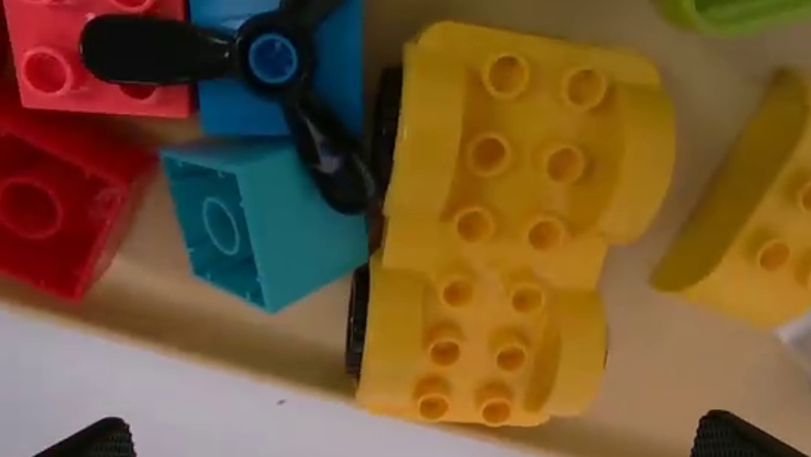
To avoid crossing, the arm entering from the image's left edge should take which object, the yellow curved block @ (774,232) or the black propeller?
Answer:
the black propeller
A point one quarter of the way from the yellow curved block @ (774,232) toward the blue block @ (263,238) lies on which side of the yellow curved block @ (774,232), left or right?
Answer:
left
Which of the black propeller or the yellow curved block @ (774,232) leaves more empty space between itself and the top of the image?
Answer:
the yellow curved block
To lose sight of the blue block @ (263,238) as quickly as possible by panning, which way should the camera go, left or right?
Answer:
right
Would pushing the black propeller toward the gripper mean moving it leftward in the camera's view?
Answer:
no
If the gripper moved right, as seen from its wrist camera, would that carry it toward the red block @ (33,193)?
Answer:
no
